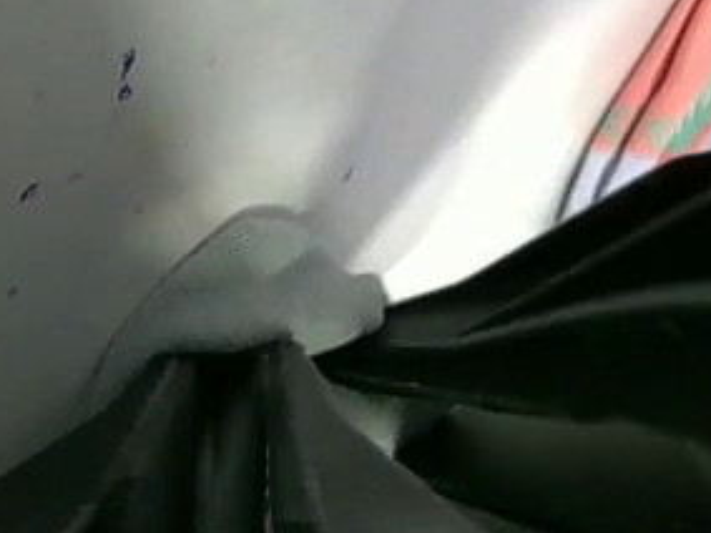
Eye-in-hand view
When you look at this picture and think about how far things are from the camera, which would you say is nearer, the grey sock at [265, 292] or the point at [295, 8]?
The point at [295, 8]
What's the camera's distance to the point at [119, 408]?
12.4 cm
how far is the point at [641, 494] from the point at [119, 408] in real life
7.4 cm
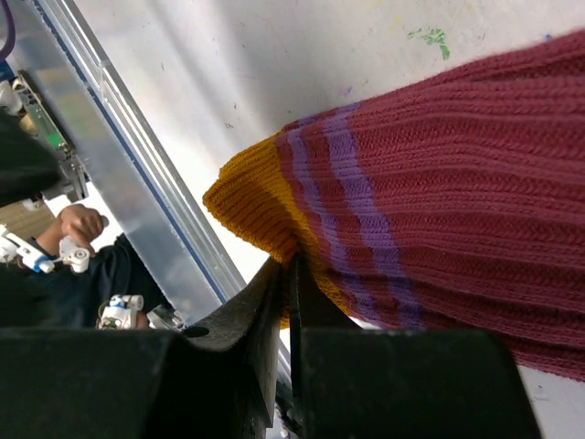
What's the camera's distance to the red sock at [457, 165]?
7.7 cm
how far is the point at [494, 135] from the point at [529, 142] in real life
0.6 cm
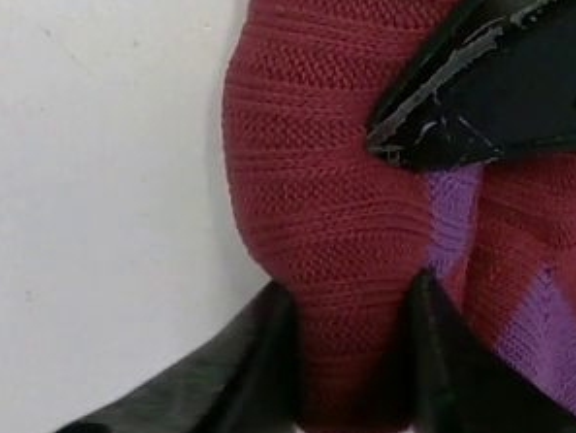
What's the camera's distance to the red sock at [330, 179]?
13.0 cm
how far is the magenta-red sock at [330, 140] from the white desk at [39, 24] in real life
6.1 cm
